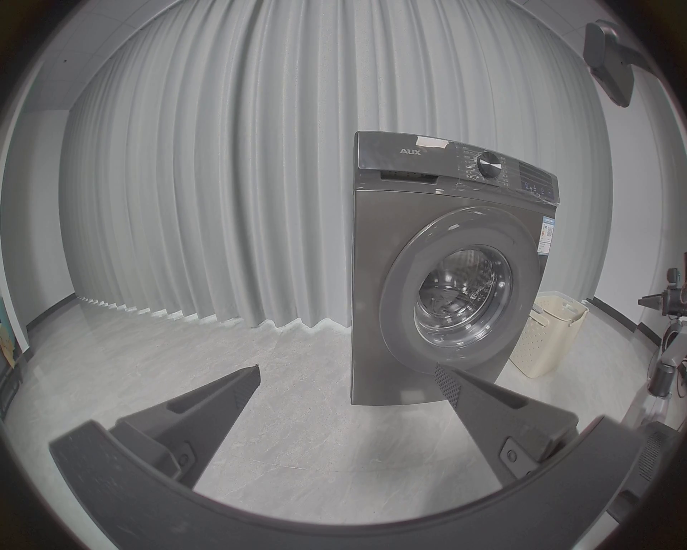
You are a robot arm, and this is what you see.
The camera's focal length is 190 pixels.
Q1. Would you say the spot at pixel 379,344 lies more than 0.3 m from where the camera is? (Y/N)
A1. Y

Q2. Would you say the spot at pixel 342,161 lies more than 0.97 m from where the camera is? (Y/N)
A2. N

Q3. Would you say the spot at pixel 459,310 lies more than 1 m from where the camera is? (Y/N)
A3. N

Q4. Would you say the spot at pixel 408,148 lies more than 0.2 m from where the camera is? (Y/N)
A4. Y

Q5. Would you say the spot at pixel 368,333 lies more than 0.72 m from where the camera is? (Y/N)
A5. N

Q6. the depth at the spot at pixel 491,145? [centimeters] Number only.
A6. 68.8

